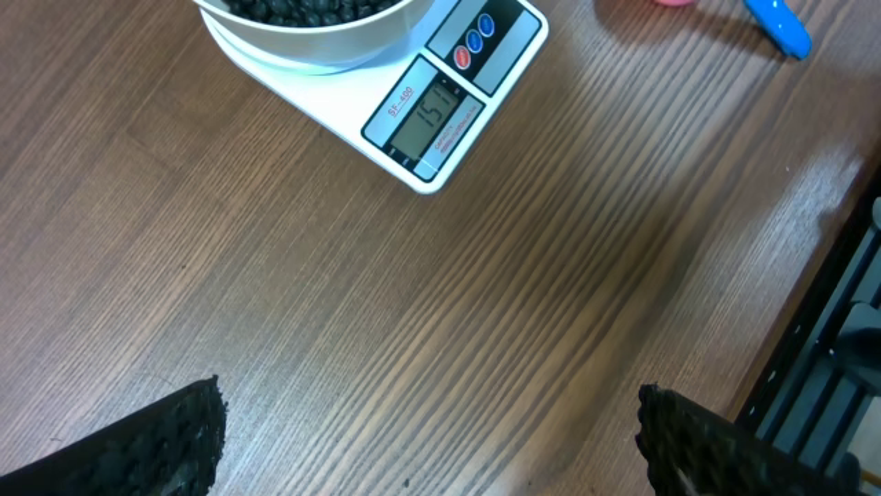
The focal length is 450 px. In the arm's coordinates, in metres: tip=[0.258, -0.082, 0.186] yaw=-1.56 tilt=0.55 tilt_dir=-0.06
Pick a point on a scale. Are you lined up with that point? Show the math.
Scale: at (410, 104)
Going straight down, the gripper lands at: (426, 329)
Error right in the image ≈ -0.012 m
Error up in the image ≈ 0.144 m
Image right, in the arm's axes = (cos(yaw), sin(yaw)) = (cos(-1.56), sin(-1.56)) = (0.011, -1.000)
Image up, in the arm's axes = (-sin(yaw), cos(yaw)) = (1.000, 0.011)
Move = error right × image right + error up × image up = -0.012 × (0.011, -1.000) + 0.144 × (1.000, 0.011) = (0.144, 0.014) m
Goal = tip + move = (0.258, -0.082) + (0.144, 0.014) = (0.402, -0.068) m
Length of the move = √(0.144² + 0.014²) = 0.145 m
Lined up (within 0.02 m)? 0.145 ≥ 0.02, so no
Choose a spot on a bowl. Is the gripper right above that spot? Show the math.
Bowl: at (344, 43)
Going straight down, the gripper lands at: (426, 329)
Error right in the image ≈ -0.041 m
Error up in the image ≈ 0.141 m
Image right, in the arm's axes = (cos(yaw), sin(yaw)) = (cos(-1.56), sin(-1.56)) = (0.011, -1.000)
Image up, in the arm's axes = (-sin(yaw), cos(yaw)) = (1.000, 0.011)
Move = error right × image right + error up × image up = -0.041 × (0.011, -1.000) + 0.141 × (1.000, 0.011) = (0.141, 0.043) m
Goal = tip + move = (0.258, -0.082) + (0.141, 0.043) = (0.399, -0.039) m
Length of the move = √(0.141² + 0.043²) = 0.147 m
Lined up (within 0.02 m)? 0.147 ≥ 0.02, so no
